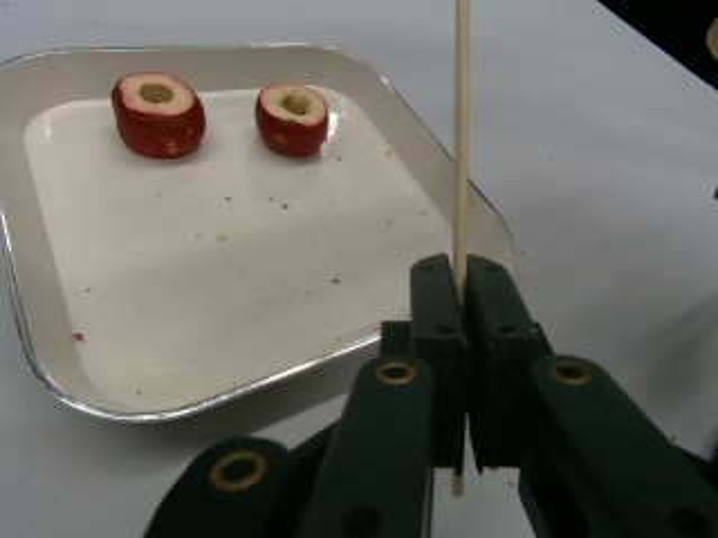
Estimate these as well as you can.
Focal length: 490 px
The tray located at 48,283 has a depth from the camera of 14.4 cm.
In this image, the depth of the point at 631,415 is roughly 5.7 cm.
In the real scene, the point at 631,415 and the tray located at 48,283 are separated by 14.9 cm, point to point.
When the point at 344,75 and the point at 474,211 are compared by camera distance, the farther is the point at 344,75.
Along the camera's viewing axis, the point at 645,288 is 20.5 cm out.
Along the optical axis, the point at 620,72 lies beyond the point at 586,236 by 12.8 cm.
